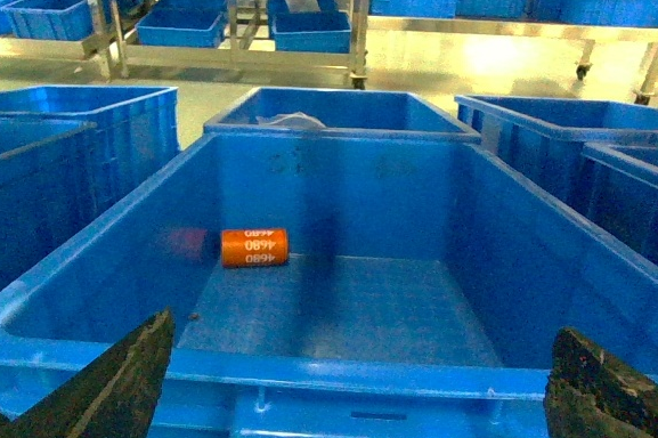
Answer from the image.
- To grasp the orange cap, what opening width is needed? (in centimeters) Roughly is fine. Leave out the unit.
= 4
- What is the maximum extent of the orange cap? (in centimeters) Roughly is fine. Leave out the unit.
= 8
